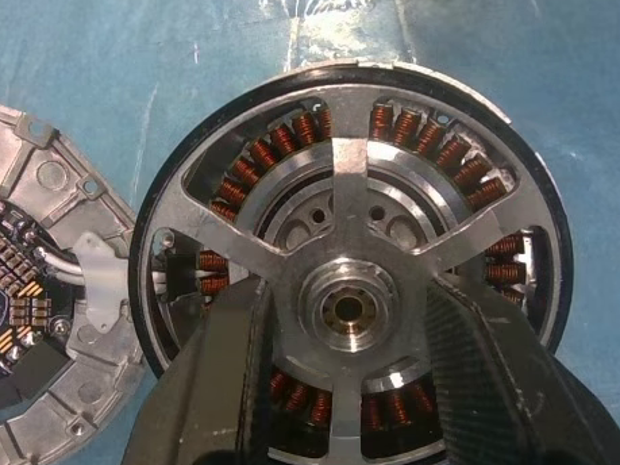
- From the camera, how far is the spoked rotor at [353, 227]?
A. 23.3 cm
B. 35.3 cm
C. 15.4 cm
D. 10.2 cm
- D
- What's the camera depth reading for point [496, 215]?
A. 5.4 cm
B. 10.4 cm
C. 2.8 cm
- B
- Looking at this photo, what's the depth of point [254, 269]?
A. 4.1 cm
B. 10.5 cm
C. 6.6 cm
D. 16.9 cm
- B
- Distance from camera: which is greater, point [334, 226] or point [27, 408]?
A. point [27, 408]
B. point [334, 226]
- A
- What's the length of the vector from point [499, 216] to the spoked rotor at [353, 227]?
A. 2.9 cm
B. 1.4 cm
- A
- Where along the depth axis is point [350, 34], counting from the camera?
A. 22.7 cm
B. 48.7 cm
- A
